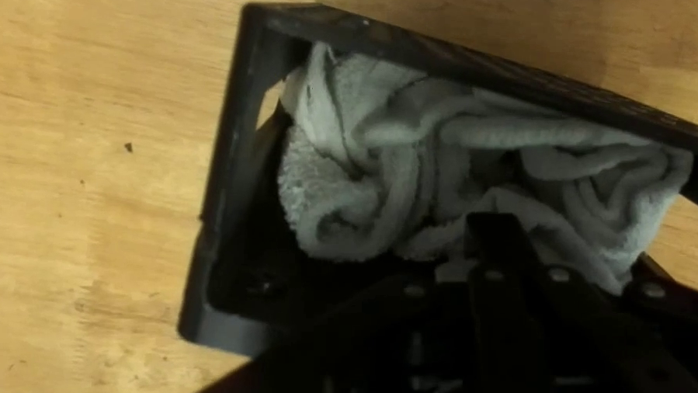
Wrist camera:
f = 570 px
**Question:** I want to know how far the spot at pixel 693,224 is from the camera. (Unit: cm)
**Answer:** ~26.2 cm.

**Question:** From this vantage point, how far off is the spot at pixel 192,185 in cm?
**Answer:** ~26.7 cm.

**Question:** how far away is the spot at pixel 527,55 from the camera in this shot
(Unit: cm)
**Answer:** ~24.2 cm.

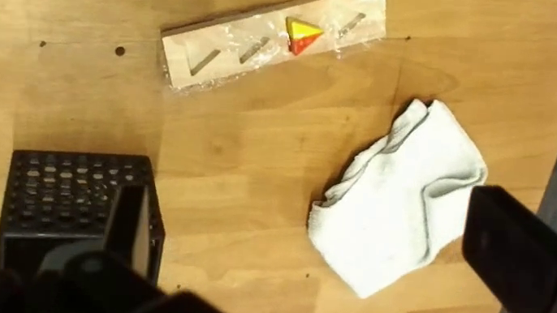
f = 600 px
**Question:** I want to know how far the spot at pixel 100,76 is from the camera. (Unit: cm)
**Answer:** ~54.1 cm.

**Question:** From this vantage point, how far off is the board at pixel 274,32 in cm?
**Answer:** ~55.4 cm.

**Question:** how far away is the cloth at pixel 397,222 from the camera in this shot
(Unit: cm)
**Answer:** ~72.6 cm.

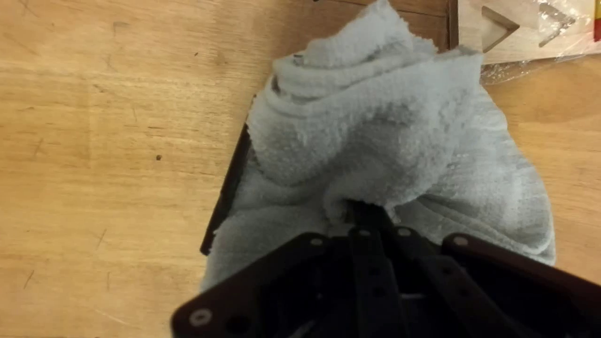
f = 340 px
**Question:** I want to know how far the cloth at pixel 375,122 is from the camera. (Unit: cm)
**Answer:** ~14.9 cm.

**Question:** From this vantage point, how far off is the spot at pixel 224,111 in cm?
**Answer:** ~27.9 cm.

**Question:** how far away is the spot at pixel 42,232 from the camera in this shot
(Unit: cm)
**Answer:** ~28.1 cm.

